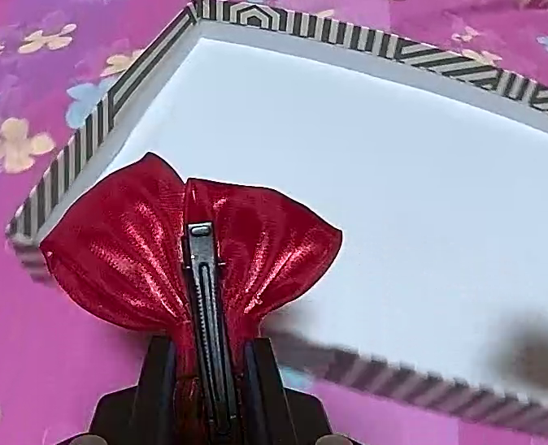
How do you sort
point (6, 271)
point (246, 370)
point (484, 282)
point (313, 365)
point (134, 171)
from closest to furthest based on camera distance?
point (246, 370) → point (134, 171) → point (313, 365) → point (6, 271) → point (484, 282)

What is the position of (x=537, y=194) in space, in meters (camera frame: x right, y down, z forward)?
(0.167, -0.018, 0.285)

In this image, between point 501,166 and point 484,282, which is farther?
point 501,166

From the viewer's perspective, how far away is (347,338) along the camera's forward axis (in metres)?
0.216

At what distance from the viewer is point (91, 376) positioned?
0.637 ft

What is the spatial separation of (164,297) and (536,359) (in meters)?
0.189

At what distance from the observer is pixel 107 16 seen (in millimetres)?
379

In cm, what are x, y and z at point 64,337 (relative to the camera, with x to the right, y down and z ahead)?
(-9.2, 5.1, 20.4)

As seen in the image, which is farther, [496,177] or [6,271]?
[496,177]

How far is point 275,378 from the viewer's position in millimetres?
100

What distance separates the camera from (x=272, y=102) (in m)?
0.311

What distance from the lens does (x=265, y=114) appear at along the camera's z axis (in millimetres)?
303

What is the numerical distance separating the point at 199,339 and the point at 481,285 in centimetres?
17.8

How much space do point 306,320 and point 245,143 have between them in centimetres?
11.6

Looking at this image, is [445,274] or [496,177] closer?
[445,274]

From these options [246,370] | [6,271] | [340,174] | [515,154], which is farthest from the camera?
[515,154]

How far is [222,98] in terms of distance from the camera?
12.21 inches

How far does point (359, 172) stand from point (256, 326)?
0.173 metres

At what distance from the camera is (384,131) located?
304 mm

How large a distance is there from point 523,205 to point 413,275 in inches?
3.89

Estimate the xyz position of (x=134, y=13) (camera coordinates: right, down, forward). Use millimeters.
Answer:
(-113, -177, 384)

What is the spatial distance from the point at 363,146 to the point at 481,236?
0.286ft

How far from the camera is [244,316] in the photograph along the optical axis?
0.400 feet
